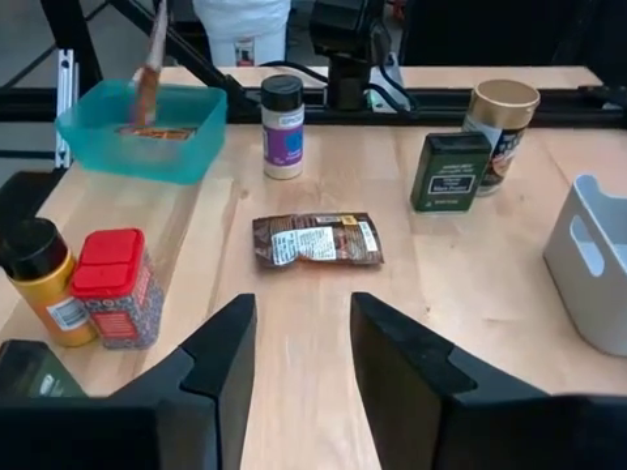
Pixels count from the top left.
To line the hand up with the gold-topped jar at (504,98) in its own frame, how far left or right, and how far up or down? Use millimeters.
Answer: 231 to the right; 38 up
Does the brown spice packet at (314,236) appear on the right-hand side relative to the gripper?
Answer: yes
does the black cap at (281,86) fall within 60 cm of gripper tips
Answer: yes
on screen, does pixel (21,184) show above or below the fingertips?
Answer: above
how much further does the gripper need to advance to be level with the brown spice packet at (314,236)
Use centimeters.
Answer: 29.5
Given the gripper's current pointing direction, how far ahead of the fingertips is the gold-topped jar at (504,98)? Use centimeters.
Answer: 34.7
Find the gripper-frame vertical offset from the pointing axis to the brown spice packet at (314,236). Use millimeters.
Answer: 91 down
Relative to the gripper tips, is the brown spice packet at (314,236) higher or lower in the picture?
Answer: higher
